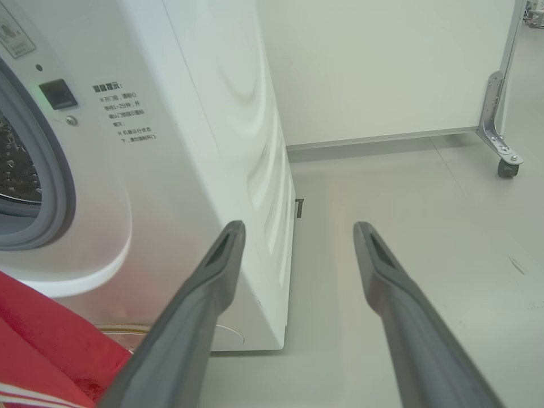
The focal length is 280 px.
How far does the camera sit from the surface at (345, 249)? Answer in centimetres. Digits only. 66.5
Where along the depth axis is the surface at (448, 138), counting from the camera? Answer in centimetres. Digits only. 95.4
At what distance from the camera does the surface at (208, 34) appear? Answer in centimetres. Digits only. 30.5
Of the surface at (392, 214) and the surface at (97, 140), which lies nearer to the camera? surface at (97, 140)
What distance separates the surface at (289, 268) from the camera? Answer in centimetres. Digits only. 61.1
